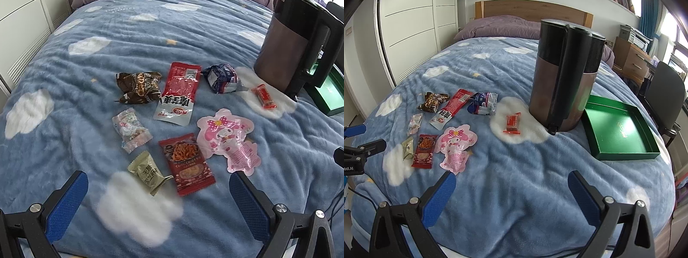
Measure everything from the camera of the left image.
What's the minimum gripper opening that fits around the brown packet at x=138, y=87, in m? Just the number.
0.057

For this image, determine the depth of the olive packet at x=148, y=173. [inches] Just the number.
8.7

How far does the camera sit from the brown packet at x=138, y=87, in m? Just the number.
0.280

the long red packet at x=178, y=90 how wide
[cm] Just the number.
6.0

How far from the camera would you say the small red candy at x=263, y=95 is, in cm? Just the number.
28.5

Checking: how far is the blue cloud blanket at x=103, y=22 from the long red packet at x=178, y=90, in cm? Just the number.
50.7

